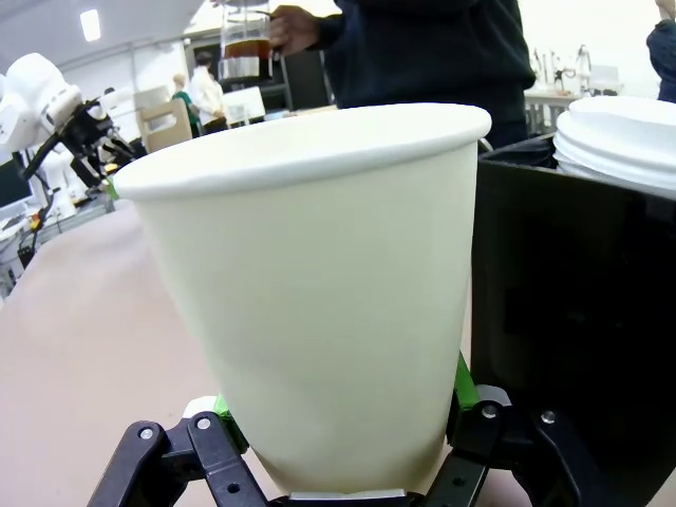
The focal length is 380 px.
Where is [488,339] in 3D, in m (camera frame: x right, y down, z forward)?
(0.066, 0.034, 0.157)

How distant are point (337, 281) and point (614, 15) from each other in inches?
243.72

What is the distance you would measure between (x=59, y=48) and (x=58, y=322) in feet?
19.361

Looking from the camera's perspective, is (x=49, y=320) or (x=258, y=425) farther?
(x=49, y=320)

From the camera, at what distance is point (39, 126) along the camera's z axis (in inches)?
19.73

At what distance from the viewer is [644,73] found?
3551 mm

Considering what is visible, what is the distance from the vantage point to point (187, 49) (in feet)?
18.084

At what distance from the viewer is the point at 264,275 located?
6.0 cm

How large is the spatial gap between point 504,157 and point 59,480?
0.318m

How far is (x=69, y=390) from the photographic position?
267mm

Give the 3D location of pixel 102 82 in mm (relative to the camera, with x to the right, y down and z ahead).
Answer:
(-3752, -2880, 4885)

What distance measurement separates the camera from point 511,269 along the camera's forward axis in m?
0.132

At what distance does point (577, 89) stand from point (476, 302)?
5.343m

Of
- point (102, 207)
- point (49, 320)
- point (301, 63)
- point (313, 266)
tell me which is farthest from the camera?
point (301, 63)

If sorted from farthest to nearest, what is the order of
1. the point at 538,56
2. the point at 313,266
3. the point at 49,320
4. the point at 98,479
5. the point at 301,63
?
the point at 301,63, the point at 538,56, the point at 49,320, the point at 98,479, the point at 313,266

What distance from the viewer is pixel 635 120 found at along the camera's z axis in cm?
9.1

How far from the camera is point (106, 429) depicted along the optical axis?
0.730ft

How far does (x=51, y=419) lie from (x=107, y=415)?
63mm

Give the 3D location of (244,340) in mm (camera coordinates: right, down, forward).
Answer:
(-17, 15, 69)

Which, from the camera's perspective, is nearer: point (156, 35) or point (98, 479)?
point (98, 479)

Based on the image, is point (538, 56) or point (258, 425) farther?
point (538, 56)

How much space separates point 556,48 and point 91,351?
21.043ft

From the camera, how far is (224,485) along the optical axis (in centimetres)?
7.5
